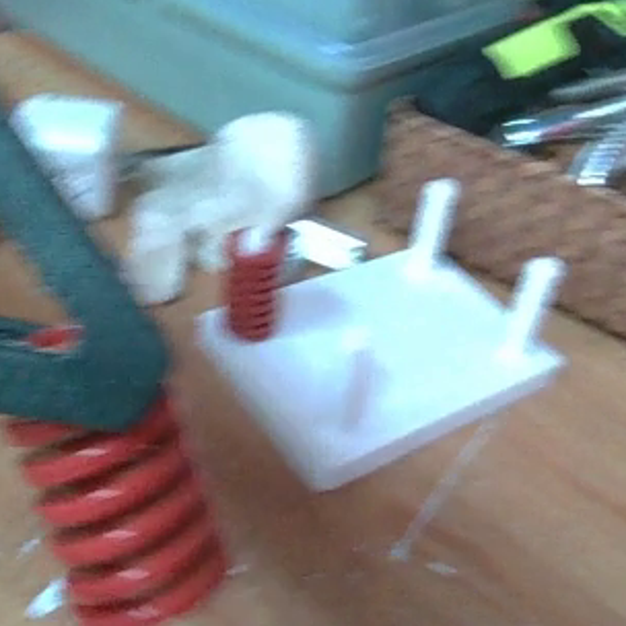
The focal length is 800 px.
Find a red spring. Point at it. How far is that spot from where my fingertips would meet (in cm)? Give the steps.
Where the fingertips would meet: at (342, 564), depth ~ 9.6 cm
Red spring: at (124, 507), depth ~ 12.7 cm
Forward = object depth - fingertip depth = 12.7 - 9.6 = 3.1 cm
Right of the fingertips ~ -3.4 cm
Down from the fingertips ~ 0.2 cm
Total distance = sqrt(forward**2 + right**2 + down**2) = sqrt(3.1**2 + (-3.4)**2 + 0.2**2) = 4.6 cm
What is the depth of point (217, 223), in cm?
47.6
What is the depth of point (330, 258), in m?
0.490
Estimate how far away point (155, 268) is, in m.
0.457
